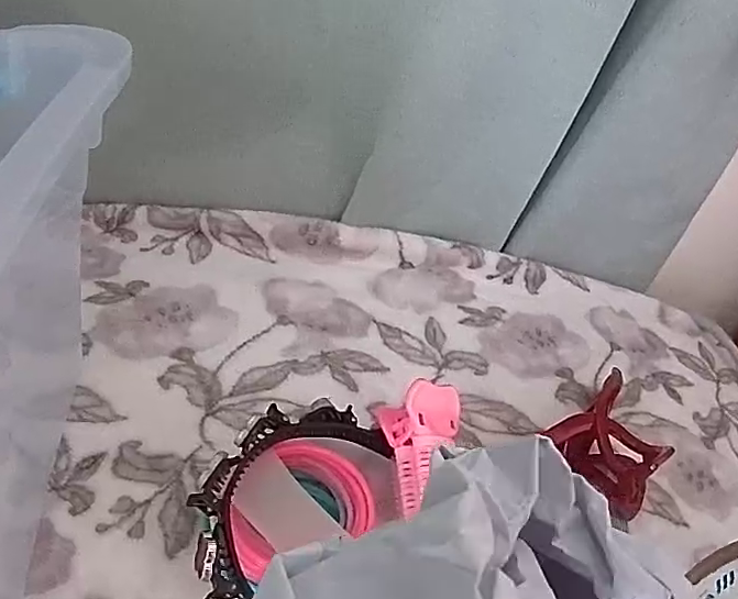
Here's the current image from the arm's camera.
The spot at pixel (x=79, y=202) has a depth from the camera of 24.5 centimetres.
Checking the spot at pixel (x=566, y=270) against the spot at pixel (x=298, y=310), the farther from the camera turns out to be the spot at pixel (x=566, y=270).
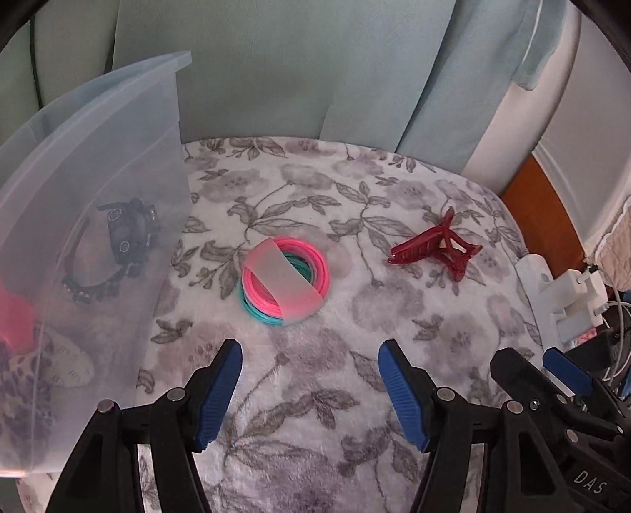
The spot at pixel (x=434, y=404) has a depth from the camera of 6.9 centimetres.
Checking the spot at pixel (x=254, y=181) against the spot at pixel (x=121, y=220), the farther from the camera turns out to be the spot at pixel (x=254, y=181).
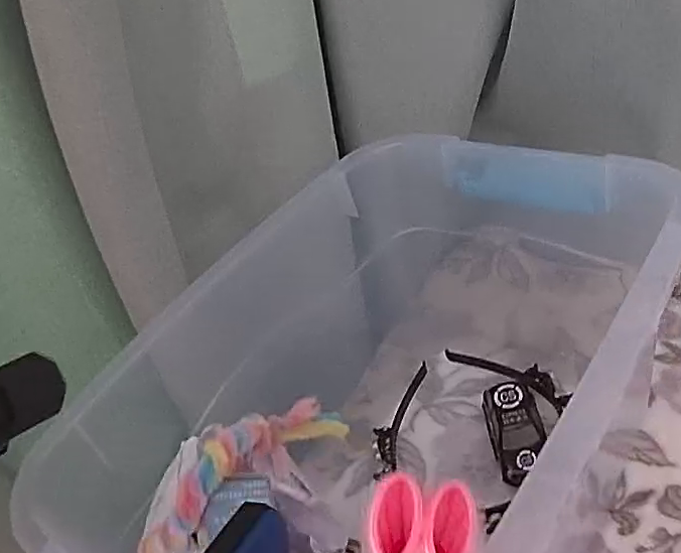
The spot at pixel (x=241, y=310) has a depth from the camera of 32.4 centimetres.
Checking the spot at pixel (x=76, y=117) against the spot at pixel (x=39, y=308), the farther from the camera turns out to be the spot at pixel (x=39, y=308).
